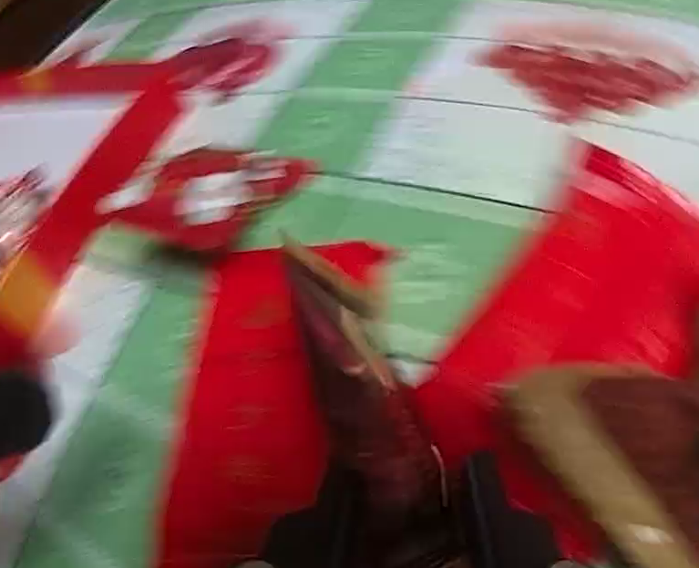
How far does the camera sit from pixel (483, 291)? Pixel (483, 291) sits about 160 mm away.
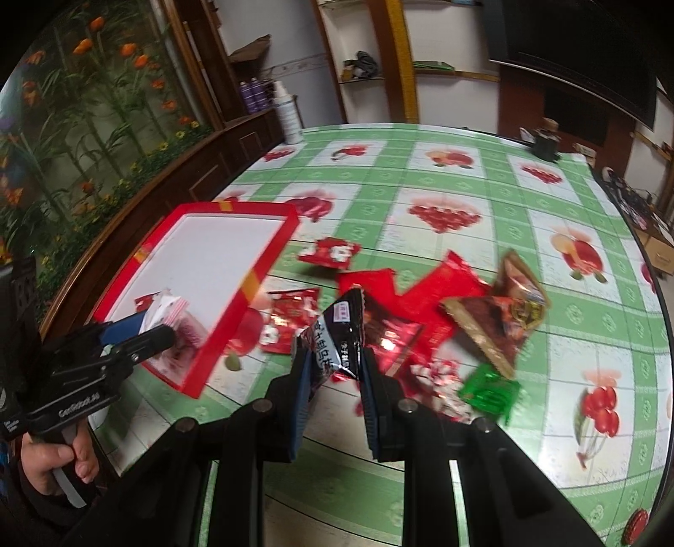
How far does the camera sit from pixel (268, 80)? Pixel (268, 80) sits about 1257 mm away.
